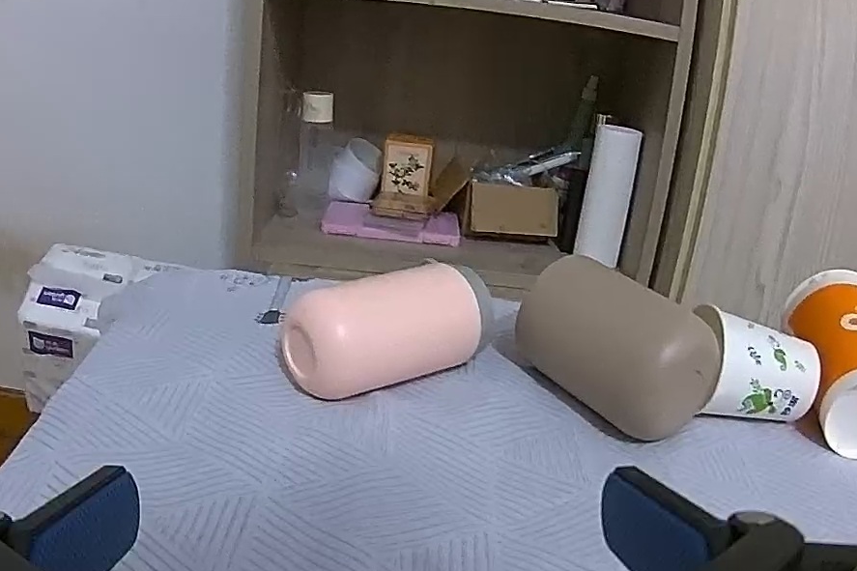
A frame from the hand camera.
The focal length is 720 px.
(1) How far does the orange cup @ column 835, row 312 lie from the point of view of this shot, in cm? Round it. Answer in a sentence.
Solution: The distance from the camera to the orange cup @ column 835, row 312 is 41 cm.
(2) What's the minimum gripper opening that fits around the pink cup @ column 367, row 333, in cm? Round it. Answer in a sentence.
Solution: The pink cup @ column 367, row 333 is approximately 6 cm in width.
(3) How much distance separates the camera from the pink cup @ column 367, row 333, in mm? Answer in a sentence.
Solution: In this image, the depth of the pink cup @ column 367, row 333 is roughly 377 mm.
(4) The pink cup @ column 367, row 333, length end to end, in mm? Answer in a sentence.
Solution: The span of the pink cup @ column 367, row 333 along its longest direction is 124 mm.
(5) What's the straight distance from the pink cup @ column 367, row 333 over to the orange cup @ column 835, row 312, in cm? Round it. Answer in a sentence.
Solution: As the crow flies, the pink cup @ column 367, row 333 to the orange cup @ column 835, row 312 is 32 cm.
